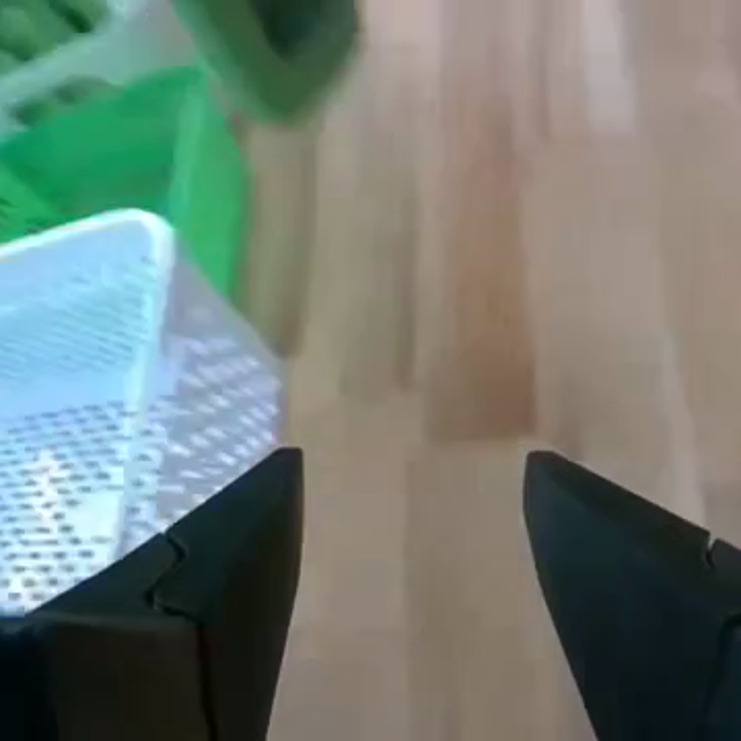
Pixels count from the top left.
hmm, the white perforated basket at column 21, row 402... left of my hand or right?
Answer:
Left.
Forward gap along the gripper's axis between gripper tips and the white perforated basket at column 21, row 402 in cm?
Answer:
About 20.1 cm.
